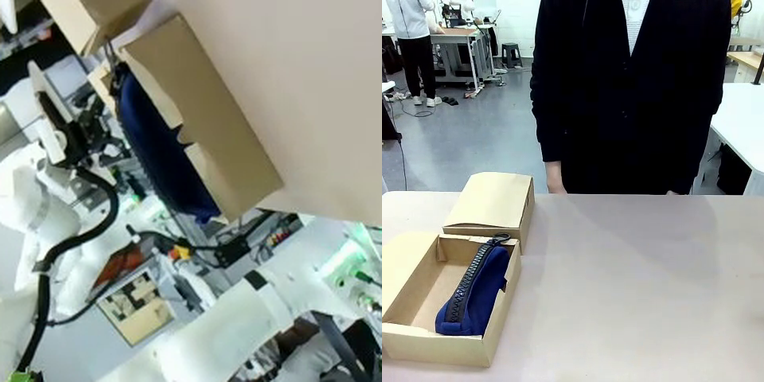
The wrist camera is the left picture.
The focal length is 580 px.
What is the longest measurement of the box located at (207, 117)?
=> 237 mm
